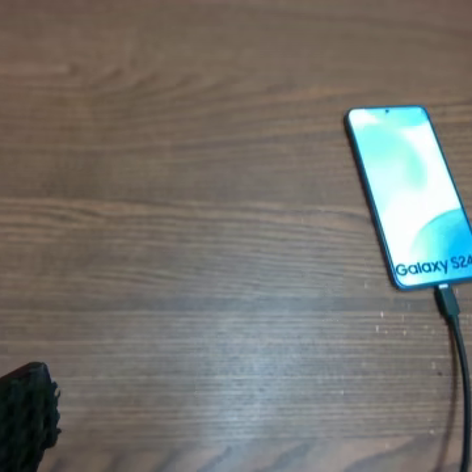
To be level with the phone at (430, 247), the gripper must still advance 21.0 centimetres.
The phone at (430, 247) lies to the gripper's right.
